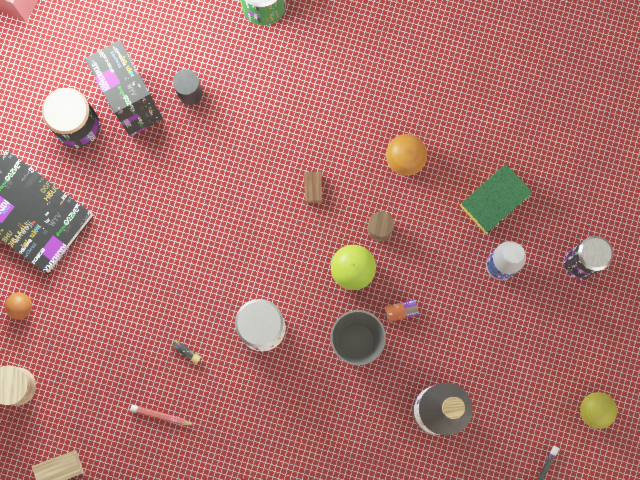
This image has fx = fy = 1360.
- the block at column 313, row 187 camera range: 7 ft.
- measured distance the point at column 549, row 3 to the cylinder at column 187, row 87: 2 ft.
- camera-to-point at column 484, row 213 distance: 7 ft.
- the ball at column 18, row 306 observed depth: 7 ft.
